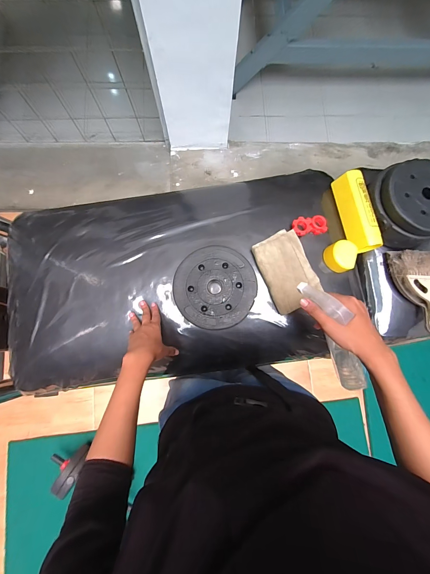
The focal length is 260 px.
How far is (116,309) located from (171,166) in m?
0.93

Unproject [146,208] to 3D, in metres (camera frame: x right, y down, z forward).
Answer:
(-0.165, -0.189, 0.631)

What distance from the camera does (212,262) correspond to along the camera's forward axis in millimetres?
559

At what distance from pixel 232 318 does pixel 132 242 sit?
296 mm

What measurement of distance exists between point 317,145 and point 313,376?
3.685 ft

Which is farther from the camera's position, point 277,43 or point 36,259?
point 277,43

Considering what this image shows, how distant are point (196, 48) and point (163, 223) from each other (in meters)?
0.65

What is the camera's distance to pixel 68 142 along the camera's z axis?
4.156 feet

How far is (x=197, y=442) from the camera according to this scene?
28.3cm

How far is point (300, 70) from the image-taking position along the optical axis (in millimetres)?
1823

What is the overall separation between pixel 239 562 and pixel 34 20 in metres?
2.60

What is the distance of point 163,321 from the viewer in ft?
1.89

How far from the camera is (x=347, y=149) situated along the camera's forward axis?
1330 mm

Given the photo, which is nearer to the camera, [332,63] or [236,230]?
[236,230]

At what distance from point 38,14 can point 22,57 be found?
0.27 meters

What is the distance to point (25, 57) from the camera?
5.394 ft

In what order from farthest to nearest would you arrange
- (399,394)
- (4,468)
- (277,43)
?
(277,43), (4,468), (399,394)

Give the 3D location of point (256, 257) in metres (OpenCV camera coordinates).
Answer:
(0.089, -0.063, 0.562)

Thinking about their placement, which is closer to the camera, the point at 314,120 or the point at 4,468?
the point at 4,468

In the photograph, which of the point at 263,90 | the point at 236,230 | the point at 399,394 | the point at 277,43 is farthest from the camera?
the point at 263,90

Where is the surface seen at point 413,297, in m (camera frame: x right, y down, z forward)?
(0.455, 0.025, 0.600)

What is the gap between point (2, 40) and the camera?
153.7 cm

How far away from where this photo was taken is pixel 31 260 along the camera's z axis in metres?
0.62
